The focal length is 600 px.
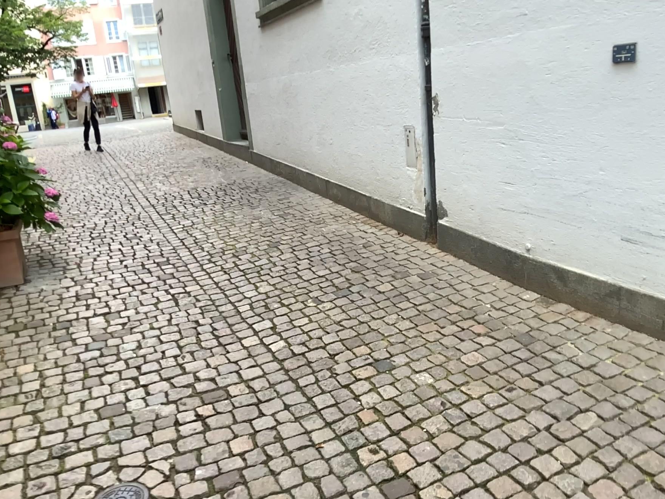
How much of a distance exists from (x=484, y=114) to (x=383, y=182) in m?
1.44

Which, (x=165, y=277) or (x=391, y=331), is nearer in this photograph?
(x=391, y=331)

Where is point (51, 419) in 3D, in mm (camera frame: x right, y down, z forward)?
(-1177, 714, 2497)

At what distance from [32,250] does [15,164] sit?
1.03m

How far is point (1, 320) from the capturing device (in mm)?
3571

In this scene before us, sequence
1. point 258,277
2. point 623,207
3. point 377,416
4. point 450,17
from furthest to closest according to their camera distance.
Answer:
1. point 258,277
2. point 450,17
3. point 623,207
4. point 377,416

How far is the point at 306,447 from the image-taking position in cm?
224

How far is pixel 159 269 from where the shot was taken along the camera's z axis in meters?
4.29

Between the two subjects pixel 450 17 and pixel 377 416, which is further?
pixel 450 17

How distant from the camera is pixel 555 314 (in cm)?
300

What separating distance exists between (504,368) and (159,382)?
155cm

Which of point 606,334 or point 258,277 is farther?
point 258,277

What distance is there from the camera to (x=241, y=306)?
357cm

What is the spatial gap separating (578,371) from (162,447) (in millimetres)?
1698

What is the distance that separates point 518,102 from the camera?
10.2 feet

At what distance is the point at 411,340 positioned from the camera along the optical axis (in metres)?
2.94

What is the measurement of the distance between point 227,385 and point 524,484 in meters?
1.34

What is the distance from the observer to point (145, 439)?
7.67 feet

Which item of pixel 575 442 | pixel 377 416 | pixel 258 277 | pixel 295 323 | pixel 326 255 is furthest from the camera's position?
pixel 326 255

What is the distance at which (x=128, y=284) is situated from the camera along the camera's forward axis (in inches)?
160

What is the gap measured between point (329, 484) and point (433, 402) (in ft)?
1.94

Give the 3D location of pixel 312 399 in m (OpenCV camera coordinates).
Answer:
(-0.09, 0.64, 2.55)

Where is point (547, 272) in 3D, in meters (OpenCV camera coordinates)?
(1.13, 0.12, 3.18)
